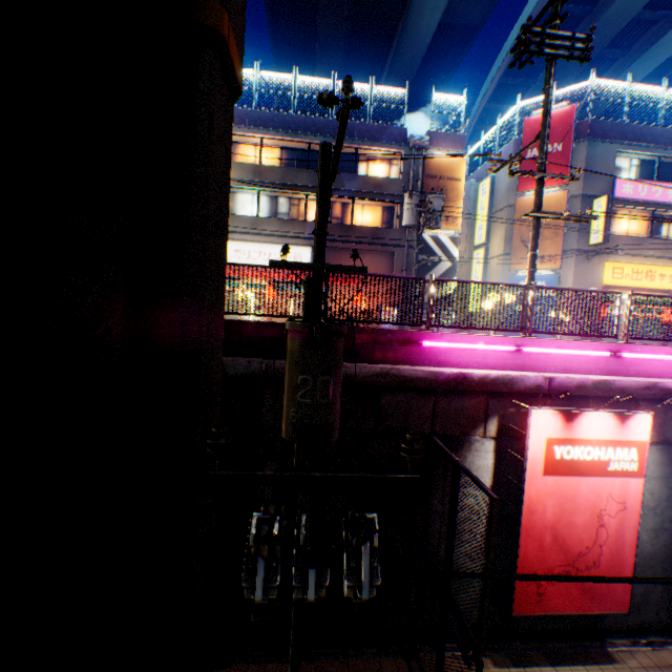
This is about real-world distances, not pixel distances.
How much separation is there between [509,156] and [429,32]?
82.4ft

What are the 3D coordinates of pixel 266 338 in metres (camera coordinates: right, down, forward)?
(-1.49, 0.06, 7.17)

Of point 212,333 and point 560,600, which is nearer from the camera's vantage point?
point 212,333

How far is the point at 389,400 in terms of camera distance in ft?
23.4

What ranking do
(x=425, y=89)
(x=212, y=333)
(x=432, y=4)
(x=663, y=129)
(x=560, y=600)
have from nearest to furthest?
(x=212, y=333) < (x=560, y=600) < (x=663, y=129) < (x=432, y=4) < (x=425, y=89)

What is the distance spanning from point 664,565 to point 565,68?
119ft

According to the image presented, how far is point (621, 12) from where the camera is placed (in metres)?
22.8

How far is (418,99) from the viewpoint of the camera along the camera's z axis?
37.5m

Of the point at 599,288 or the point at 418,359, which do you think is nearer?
the point at 418,359

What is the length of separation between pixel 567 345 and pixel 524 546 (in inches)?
175

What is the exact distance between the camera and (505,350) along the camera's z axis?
766cm

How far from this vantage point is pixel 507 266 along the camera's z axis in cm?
2097

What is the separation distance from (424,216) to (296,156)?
31.7ft

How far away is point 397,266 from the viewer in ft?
67.8

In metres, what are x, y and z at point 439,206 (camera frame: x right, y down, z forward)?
(5.30, -6.65, 17.23)

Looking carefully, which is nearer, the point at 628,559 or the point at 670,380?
the point at 628,559

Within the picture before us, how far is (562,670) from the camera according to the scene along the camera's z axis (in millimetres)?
7227

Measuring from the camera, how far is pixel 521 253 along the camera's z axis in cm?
2030

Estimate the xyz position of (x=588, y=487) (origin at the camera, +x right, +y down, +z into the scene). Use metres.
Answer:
(5.23, 3.14, 6.95)

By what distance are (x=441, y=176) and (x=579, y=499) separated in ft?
61.4

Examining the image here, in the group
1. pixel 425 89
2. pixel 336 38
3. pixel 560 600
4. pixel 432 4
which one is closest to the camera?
pixel 560 600

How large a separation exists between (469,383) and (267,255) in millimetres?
15913

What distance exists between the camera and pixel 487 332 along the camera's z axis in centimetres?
2233
